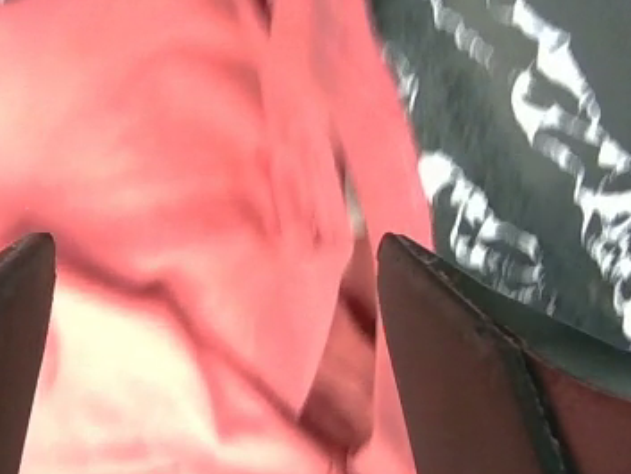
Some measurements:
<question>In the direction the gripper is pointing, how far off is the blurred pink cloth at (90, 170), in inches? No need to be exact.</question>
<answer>3</answer>
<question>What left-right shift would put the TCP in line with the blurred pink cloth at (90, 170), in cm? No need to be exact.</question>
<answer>left by 5</answer>
